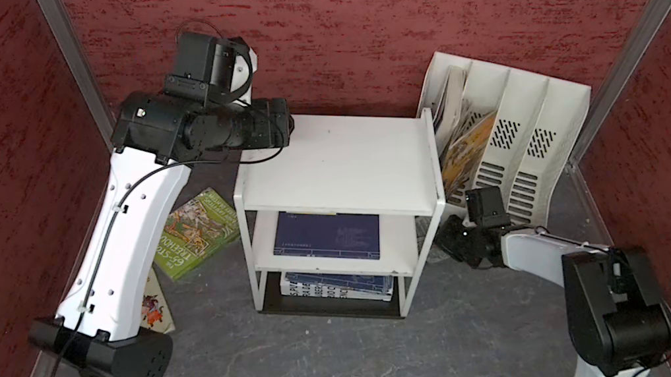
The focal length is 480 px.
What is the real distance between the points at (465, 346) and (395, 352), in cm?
13.6
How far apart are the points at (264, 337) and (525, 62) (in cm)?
82.2
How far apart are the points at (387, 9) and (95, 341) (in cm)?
81.2
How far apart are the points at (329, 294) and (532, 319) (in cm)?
40.3
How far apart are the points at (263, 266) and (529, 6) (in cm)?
74.0
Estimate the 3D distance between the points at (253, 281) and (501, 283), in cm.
52.0
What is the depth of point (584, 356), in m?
0.550
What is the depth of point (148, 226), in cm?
46.1
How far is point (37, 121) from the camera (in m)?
0.927
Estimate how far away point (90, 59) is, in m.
1.060
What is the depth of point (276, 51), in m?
1.047
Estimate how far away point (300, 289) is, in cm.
93.3
